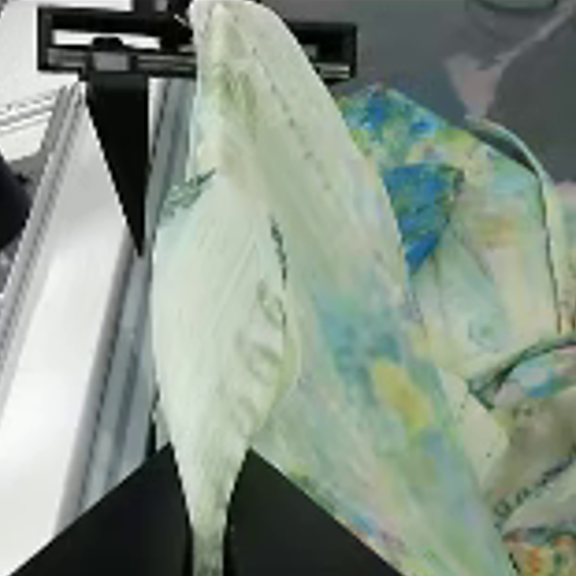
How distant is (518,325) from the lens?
0.459 metres

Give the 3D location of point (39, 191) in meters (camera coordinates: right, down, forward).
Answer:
(-0.215, -0.084, 0.728)

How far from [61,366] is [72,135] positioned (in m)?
0.308

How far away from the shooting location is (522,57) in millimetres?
650

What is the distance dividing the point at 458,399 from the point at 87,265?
0.337 meters

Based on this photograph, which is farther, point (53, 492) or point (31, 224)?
point (31, 224)

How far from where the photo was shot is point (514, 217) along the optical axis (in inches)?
20.48

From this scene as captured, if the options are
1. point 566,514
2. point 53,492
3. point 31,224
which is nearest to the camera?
point 566,514

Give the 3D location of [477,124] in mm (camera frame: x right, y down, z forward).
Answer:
(128, -110, 607)

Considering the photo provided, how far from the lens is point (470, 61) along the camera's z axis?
670 mm

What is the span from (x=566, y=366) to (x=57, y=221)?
1.483 feet

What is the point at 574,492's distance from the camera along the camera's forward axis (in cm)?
36.1

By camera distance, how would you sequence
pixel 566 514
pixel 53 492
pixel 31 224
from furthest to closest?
pixel 31 224, pixel 53 492, pixel 566 514

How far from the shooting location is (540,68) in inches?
24.80

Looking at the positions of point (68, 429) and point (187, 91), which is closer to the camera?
point (68, 429)

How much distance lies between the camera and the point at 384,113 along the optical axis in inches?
25.67

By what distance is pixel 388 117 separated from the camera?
0.648 meters

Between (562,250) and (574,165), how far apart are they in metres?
0.080

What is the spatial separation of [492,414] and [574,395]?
0.038 meters

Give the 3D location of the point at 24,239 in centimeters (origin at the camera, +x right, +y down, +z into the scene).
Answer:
(-21.2, -4.0, 67.6)

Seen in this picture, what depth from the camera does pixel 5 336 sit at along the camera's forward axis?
0.610 metres

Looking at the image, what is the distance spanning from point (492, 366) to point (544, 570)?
0.450ft
